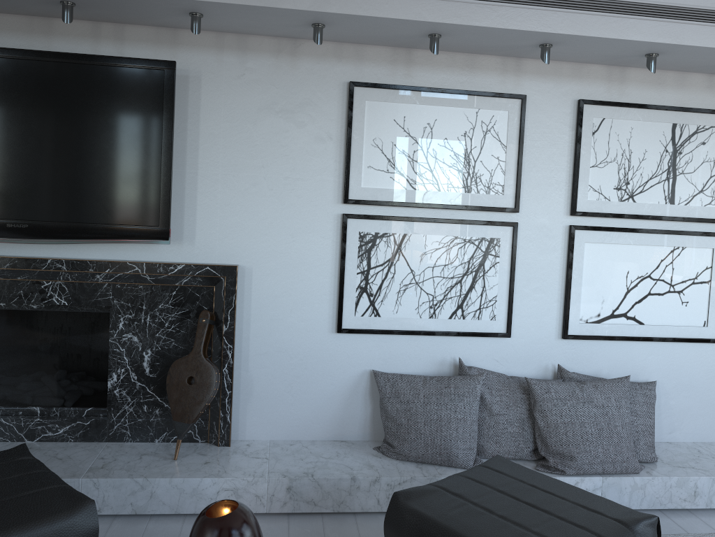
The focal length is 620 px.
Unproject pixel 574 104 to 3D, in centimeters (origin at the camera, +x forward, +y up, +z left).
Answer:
(279, 63, -98)

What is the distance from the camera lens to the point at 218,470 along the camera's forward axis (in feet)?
7.78

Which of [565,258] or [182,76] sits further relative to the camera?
[565,258]

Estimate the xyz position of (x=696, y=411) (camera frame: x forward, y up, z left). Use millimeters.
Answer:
(2956, -801, -1620)

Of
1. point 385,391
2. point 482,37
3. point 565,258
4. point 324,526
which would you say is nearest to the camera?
point 324,526

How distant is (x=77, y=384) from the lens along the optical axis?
2.61 meters

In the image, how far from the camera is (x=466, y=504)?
1.72 m

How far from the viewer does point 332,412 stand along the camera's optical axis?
8.98 ft

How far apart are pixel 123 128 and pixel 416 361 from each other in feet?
5.18

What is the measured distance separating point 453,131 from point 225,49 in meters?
1.04

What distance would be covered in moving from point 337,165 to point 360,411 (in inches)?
43.0

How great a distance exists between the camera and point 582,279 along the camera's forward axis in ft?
9.28

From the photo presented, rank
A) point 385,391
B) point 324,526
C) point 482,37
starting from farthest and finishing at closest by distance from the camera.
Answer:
point 385,391
point 482,37
point 324,526

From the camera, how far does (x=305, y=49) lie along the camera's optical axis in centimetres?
264

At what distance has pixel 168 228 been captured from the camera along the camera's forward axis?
8.15ft

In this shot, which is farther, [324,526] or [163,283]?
[163,283]

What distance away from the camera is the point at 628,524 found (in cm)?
166

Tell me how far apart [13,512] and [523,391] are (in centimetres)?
194

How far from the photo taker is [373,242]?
2.70 metres

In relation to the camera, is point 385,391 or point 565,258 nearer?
point 385,391

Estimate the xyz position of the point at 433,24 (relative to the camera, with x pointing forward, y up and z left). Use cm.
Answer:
(233, 83, -29)

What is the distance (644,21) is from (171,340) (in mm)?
2290

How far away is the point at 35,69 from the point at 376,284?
1611 millimetres
